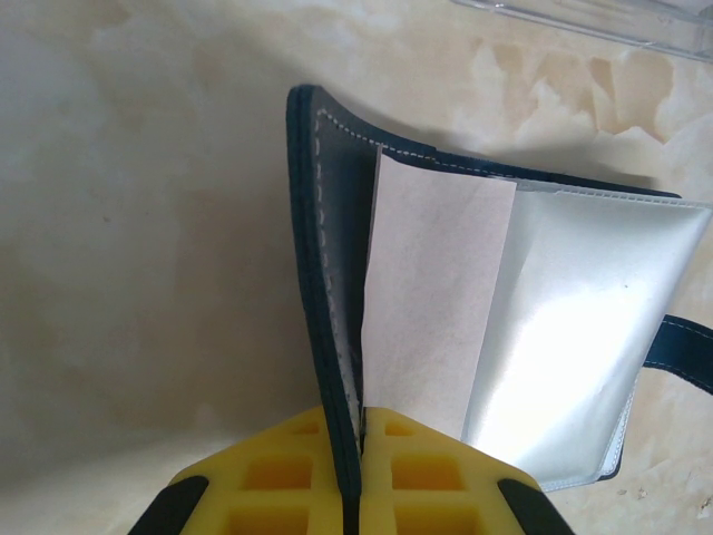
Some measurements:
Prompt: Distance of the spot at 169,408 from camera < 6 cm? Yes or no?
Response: No.

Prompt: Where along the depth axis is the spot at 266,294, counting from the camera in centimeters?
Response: 10.0 cm.

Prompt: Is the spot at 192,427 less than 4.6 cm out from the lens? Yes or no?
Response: No.

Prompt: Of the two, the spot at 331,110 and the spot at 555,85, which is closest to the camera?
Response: The spot at 331,110.

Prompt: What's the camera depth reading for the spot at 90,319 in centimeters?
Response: 8.6 cm.

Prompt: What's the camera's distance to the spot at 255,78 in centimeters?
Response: 9.0 cm.

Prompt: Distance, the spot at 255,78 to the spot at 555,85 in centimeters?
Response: 8.6 cm.

